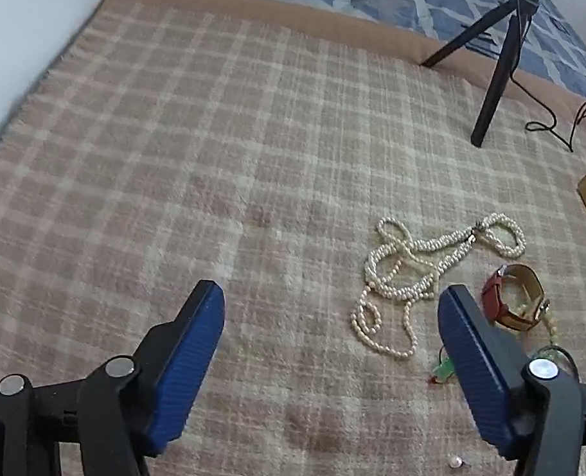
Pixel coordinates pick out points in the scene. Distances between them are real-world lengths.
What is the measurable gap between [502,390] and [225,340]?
7.91 inches

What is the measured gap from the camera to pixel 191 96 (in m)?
0.349

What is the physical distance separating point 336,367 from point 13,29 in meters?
0.395

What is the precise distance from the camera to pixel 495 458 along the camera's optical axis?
0.228 m

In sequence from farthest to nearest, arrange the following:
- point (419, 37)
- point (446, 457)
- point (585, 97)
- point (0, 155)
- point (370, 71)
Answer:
point (585, 97), point (419, 37), point (370, 71), point (0, 155), point (446, 457)

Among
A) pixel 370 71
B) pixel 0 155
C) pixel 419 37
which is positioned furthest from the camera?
pixel 419 37

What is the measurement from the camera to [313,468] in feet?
0.710

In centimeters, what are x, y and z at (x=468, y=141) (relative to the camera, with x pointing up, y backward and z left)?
(10.3, -39.5, -19.3)

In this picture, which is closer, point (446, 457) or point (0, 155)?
point (446, 457)

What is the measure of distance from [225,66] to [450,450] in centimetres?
39.9

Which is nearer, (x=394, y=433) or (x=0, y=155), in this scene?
(x=394, y=433)

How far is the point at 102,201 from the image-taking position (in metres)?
0.276

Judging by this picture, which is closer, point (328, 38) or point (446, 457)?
point (446, 457)

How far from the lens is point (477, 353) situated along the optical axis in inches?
3.24

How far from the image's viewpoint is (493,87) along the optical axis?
14.61 inches

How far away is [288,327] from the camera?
259mm

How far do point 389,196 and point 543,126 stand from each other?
29.5 cm

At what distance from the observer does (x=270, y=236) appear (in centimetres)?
29.2

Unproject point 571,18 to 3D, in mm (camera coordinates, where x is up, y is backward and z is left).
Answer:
(970, -1269, -1269)

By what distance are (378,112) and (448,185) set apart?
0.344 feet

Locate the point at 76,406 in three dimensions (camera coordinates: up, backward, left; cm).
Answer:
(-3.7, -7.0, 4.7)

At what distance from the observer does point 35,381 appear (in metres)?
0.205

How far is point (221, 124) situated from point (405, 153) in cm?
17.5
